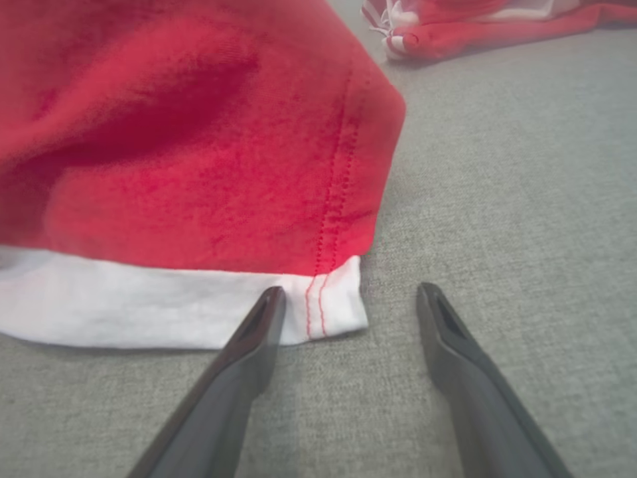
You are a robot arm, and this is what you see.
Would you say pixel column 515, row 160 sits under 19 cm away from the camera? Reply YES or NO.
YES
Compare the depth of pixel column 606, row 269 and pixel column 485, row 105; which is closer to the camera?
pixel column 606, row 269
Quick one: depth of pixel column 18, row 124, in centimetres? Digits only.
11
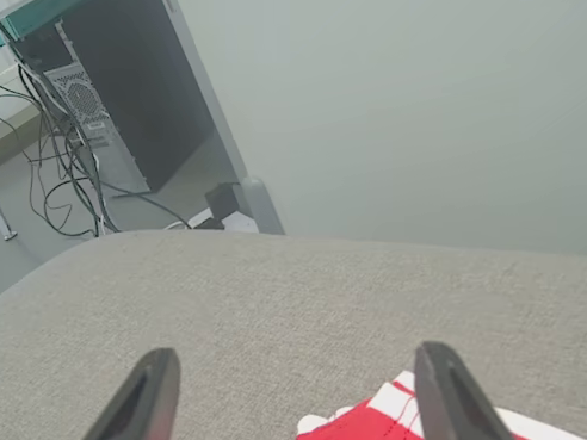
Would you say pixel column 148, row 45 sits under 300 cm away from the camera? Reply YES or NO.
YES
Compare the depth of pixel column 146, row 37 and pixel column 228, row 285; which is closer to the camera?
pixel column 228, row 285
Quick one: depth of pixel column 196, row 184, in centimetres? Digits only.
149
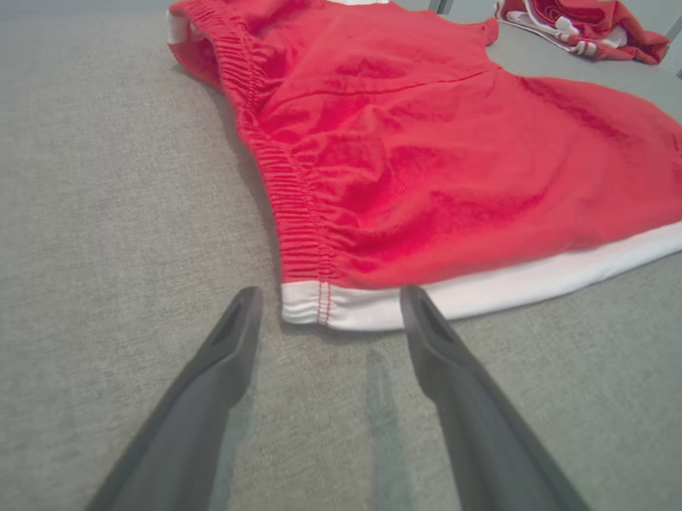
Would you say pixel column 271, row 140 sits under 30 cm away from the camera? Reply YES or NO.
YES
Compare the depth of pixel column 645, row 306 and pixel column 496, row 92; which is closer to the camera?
pixel column 645, row 306
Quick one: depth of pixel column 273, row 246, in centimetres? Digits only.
14
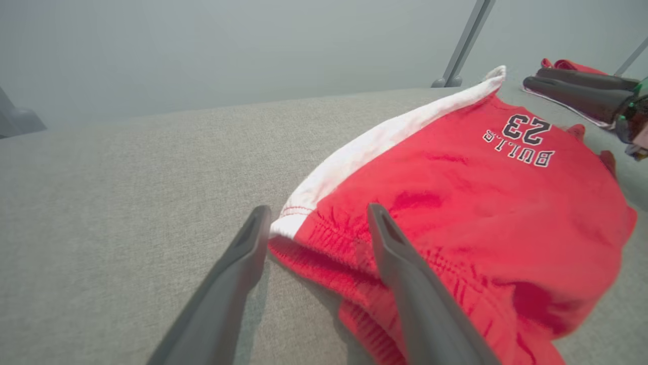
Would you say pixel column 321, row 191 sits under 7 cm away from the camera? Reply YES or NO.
NO
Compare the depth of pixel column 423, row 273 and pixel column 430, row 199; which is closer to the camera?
pixel column 423, row 273
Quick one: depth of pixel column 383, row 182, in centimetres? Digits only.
16
